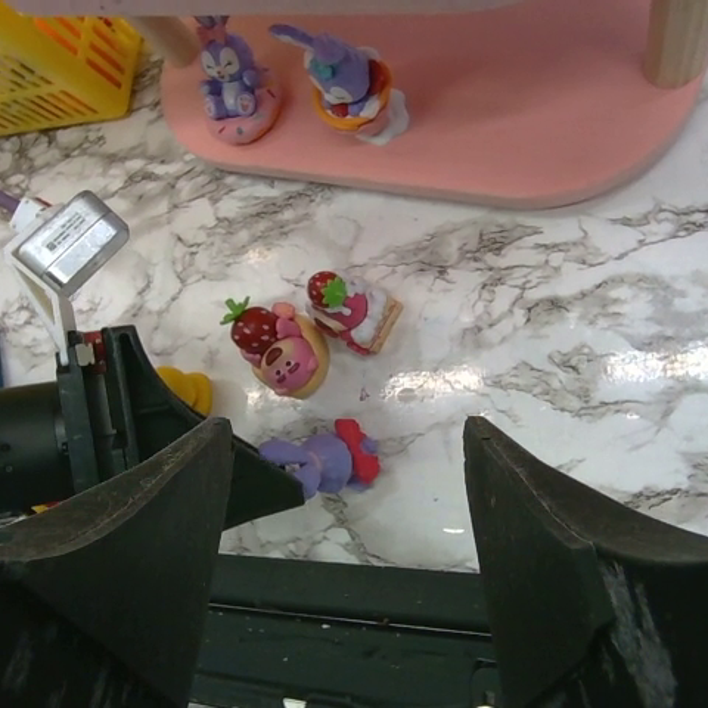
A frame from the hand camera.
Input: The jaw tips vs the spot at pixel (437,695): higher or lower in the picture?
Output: Higher
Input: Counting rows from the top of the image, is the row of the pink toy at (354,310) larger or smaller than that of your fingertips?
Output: Smaller
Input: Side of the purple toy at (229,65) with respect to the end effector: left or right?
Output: Left
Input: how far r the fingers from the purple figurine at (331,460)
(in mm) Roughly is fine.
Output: Approx. 195 millimeters
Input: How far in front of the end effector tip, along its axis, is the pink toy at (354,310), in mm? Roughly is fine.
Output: Approx. 166 millimeters
